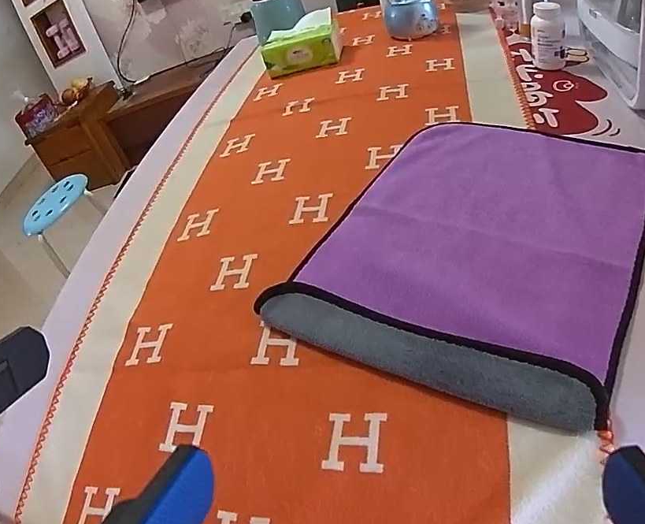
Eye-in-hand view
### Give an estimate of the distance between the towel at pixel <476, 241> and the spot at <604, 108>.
308 mm.

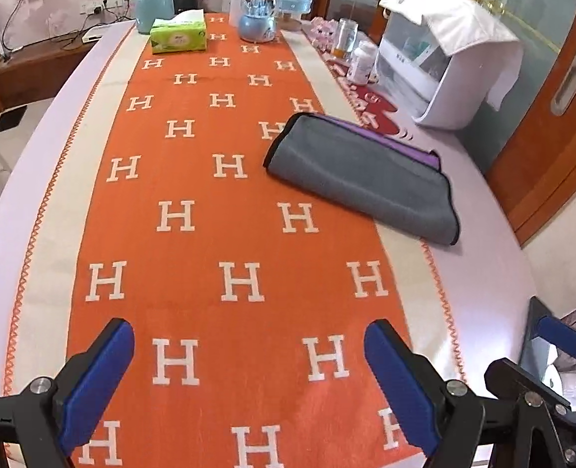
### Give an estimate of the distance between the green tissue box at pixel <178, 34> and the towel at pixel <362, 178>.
535 mm.

